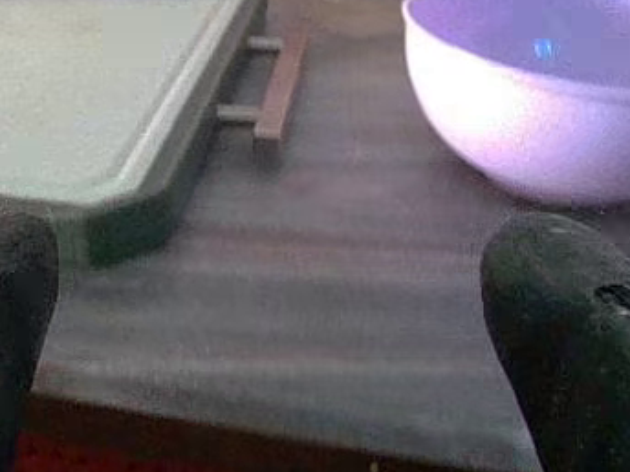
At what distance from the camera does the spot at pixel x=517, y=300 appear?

9.2 centimetres.

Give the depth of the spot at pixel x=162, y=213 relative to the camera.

25.5 centimetres from the camera.

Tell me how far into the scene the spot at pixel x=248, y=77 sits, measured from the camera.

Somewhere near 36.6 centimetres.

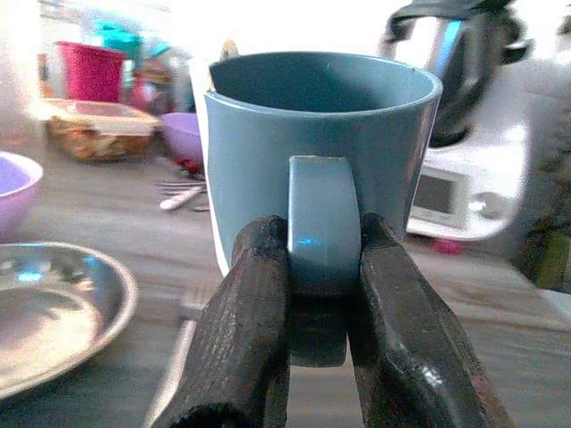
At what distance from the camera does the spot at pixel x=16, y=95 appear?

39.3 centimetres.

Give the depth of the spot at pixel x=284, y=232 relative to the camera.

8.4 centimetres from the camera.

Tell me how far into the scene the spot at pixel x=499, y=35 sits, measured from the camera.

Somewhere near 41.1 centimetres.

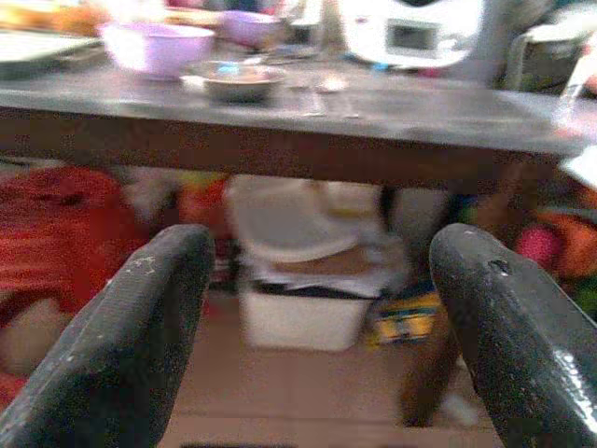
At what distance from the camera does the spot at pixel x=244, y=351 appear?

99.8 centimetres.

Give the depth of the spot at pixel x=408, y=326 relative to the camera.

97.6 centimetres from the camera.

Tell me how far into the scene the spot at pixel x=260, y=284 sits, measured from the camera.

Somewhere near 88.7 centimetres.

